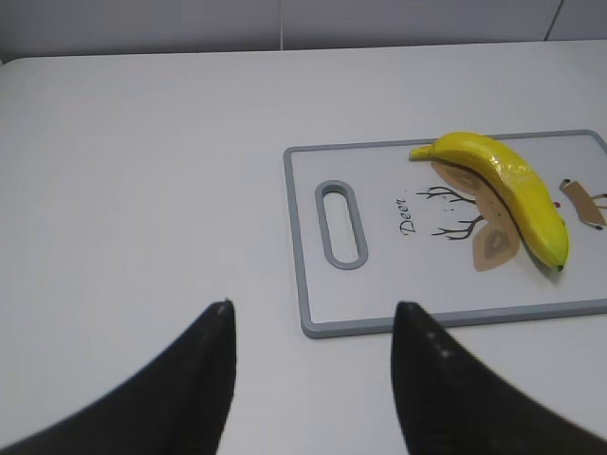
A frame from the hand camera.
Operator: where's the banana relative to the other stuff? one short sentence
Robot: The banana is lying on the right part of the grey-edged board.
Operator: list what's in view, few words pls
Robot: yellow banana, grey-edged board, white table, two dark gripper fingers
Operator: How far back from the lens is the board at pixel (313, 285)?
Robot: 0.409 metres
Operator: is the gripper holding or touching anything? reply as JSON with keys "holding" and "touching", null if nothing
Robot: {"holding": null, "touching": null}
